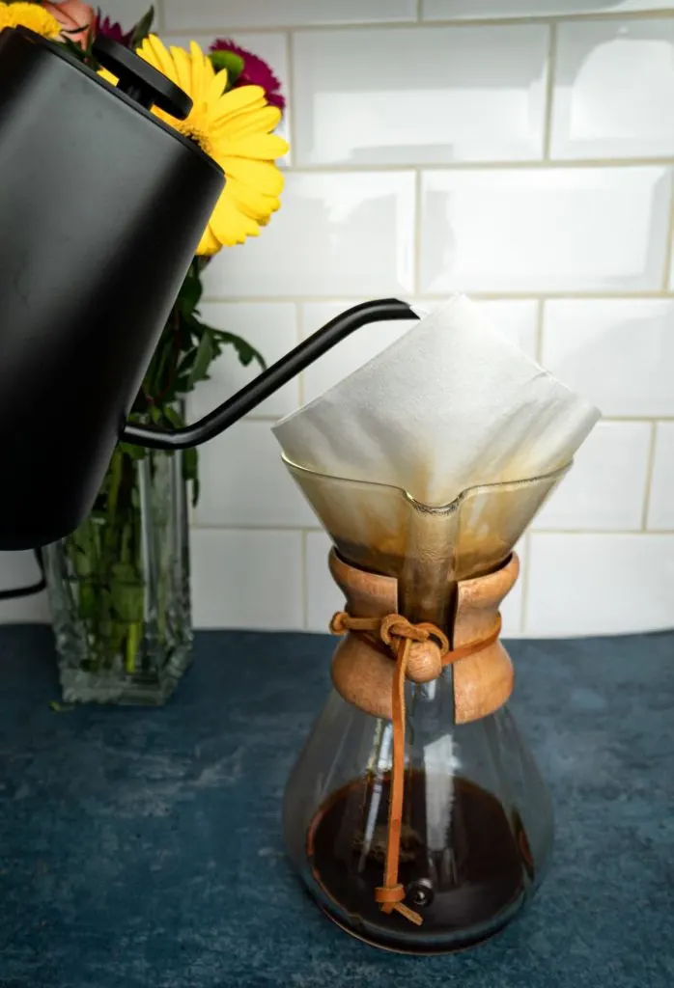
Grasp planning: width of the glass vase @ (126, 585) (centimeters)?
Something like 9.1 centimeters.
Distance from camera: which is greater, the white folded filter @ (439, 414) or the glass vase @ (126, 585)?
The glass vase is the more distant one.
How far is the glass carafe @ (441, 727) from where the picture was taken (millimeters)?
Around 612 millimeters.
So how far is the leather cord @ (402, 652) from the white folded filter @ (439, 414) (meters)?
Looks like 0.110 meters.
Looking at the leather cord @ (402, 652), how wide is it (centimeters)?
About 0.4 centimeters.
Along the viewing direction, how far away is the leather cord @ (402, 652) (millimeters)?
About 571 millimeters.
